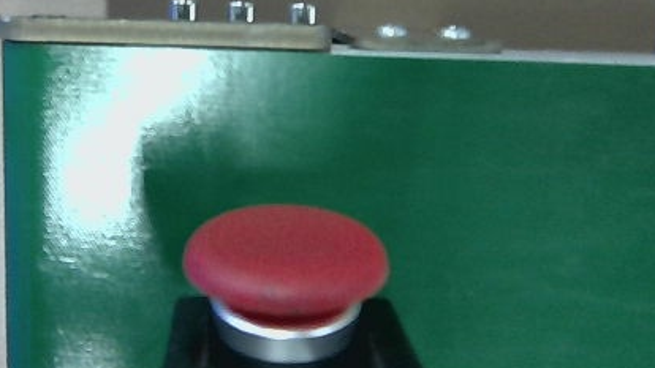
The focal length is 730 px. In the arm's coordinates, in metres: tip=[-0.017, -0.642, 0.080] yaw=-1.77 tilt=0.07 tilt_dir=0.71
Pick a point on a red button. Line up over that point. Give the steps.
Red button: at (290, 266)
Spot straight below the gripper: (293, 341)
Offset right in the image ≈ 0.000 m
Offset up in the image ≈ 0.022 m
Image right, in the arm's axes = (cos(yaw), sin(yaw)) = (cos(-1.77), sin(-1.77)) = (-0.198, -0.980)
Image up, in the arm's axes = (-sin(yaw), cos(yaw)) = (0.980, -0.198)
Move = offset right * image right + offset up * image up = 0.000 * (-0.198, -0.980) + 0.022 * (0.980, -0.198) = (0.022, -0.004) m
Target = tip + move = (-0.017, -0.642) + (0.022, -0.004) = (0.005, -0.646) m
Distance to move = sqrt(0.022^2 + (-0.004)^2) = 0.022 m
Lined up before the move (within 0.02 m)? 0.022 >= 0.02, so no
